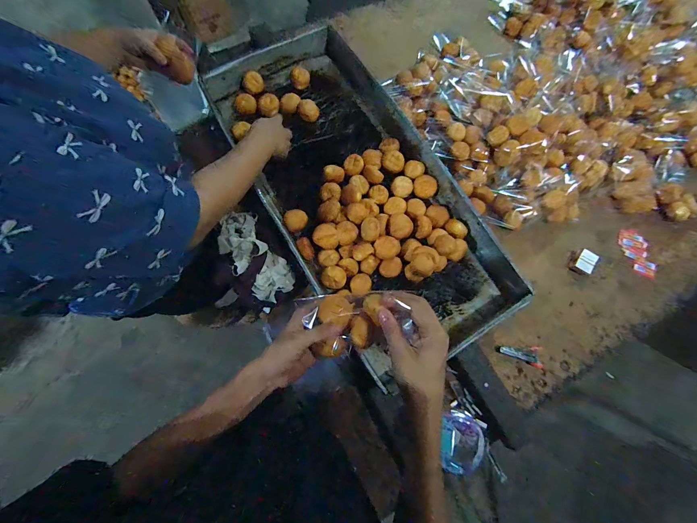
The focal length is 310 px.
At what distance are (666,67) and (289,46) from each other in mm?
1035

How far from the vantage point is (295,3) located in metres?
1.90

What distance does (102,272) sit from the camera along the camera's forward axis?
1.365 ft

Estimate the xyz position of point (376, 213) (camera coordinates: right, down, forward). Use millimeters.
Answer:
(62, -107, 681)

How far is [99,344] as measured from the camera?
1.33 m

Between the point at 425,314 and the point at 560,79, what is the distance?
89.1cm

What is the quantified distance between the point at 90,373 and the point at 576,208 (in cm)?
187.2

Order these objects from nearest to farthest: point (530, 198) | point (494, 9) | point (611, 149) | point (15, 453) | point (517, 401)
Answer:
point (517, 401)
point (530, 198)
point (611, 149)
point (494, 9)
point (15, 453)

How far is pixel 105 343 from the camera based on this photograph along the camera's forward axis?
1.34 meters

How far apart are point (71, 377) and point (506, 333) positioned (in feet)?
5.50

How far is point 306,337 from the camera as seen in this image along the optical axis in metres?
0.43

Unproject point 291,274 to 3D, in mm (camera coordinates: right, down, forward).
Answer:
(-122, 27, 656)

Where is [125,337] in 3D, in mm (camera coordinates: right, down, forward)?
(-994, 340, 1359)

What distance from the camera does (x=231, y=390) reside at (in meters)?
0.41

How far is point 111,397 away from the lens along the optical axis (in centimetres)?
131.0

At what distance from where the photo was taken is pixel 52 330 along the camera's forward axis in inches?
50.62

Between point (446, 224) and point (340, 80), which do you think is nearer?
point (446, 224)

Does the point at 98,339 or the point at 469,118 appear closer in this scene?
the point at 469,118

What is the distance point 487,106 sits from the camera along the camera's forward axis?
776 mm

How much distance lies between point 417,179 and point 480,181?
18.8 cm

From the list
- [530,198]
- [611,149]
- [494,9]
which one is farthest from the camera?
[494,9]

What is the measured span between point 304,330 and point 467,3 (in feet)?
4.04
